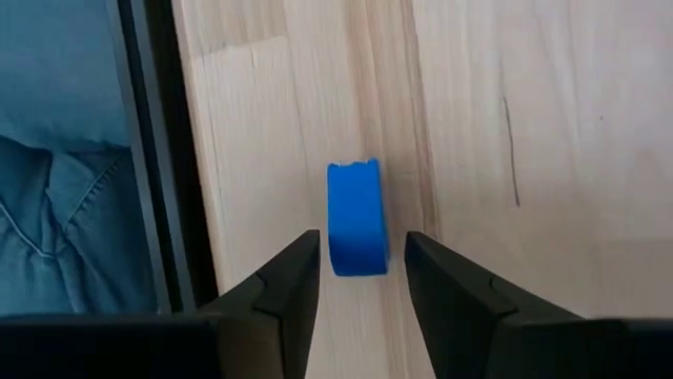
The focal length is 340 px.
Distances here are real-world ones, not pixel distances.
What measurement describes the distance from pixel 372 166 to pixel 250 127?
55 millimetres

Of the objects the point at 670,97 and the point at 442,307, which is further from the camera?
the point at 670,97

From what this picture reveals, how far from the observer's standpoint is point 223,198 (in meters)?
0.141

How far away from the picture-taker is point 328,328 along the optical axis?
5.30 inches

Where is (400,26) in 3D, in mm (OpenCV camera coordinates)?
(23, -56, 117)

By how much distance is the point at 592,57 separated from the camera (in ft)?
0.343

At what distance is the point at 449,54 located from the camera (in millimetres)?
114

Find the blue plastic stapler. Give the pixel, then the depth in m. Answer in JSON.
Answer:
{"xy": [355, 219], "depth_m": 0.104}

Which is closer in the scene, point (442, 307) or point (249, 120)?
point (442, 307)

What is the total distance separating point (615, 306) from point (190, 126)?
16.7cm

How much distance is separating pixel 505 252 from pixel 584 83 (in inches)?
2.32

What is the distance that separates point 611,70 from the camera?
0.340ft

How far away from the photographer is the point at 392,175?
4.83 inches

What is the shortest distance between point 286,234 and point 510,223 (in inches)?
3.20

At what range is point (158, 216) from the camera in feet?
0.468

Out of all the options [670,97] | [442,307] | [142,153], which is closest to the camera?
[442,307]

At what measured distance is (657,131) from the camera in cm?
10.2

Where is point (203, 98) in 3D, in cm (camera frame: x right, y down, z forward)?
(-5.3, -3.7, 13.8)
